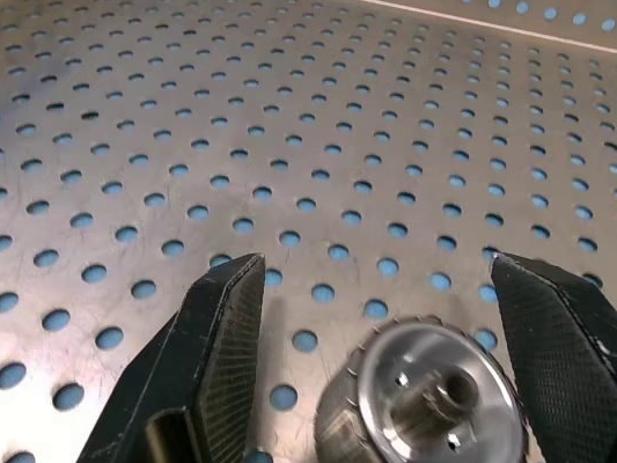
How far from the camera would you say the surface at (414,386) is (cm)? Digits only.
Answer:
8.2
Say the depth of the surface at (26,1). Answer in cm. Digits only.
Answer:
23.3
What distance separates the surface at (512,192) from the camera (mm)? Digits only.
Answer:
158
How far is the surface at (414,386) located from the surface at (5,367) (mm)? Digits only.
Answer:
95
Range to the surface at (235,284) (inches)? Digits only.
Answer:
3.4
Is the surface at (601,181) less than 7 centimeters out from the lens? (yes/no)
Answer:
no
